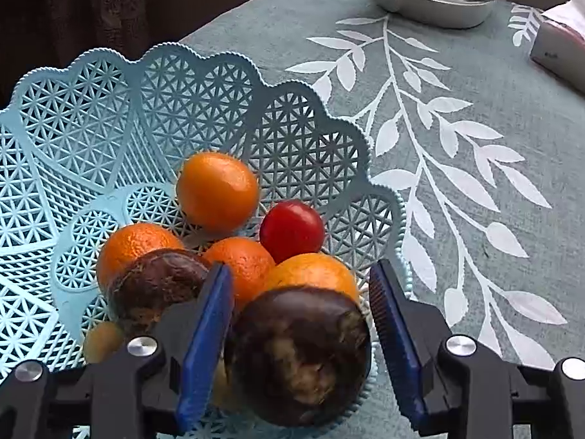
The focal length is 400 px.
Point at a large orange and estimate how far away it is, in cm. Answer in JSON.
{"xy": [215, 187], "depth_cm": 18.1}
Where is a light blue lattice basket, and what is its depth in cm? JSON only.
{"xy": [83, 155], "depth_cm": 20.1}
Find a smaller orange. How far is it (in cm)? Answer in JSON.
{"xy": [248, 260], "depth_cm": 14.9}
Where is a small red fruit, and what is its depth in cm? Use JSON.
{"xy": [291, 228], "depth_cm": 16.7}
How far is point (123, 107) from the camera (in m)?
0.212
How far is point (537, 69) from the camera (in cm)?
33.8
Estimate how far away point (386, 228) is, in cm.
16.1
